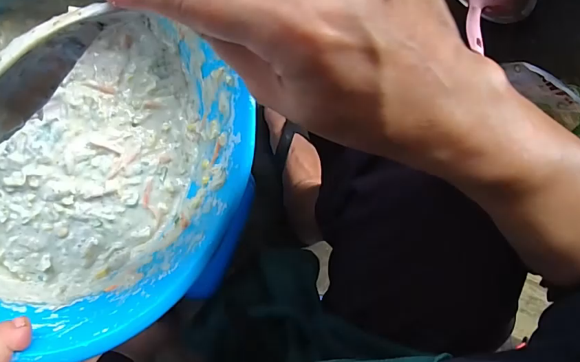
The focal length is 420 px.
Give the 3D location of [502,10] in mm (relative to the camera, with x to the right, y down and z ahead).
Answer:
(395, -331, 673)

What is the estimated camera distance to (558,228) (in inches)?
6.98

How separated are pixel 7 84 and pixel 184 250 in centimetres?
14.0

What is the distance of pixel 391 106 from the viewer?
133 millimetres

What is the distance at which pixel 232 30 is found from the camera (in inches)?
4.70

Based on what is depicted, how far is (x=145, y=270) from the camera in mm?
258

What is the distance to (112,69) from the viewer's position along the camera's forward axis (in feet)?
0.942

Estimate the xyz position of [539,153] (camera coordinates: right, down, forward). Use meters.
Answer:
(0.108, -0.016, 0.161)

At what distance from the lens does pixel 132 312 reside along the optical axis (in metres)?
0.220

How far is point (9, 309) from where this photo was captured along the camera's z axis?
231mm

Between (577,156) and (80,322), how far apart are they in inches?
11.50

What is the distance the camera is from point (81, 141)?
0.272 m

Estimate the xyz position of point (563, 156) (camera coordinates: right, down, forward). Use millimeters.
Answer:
(128, -17, 169)

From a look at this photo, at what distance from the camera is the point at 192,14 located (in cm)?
11.9

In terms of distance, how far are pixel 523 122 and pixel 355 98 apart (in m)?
0.083
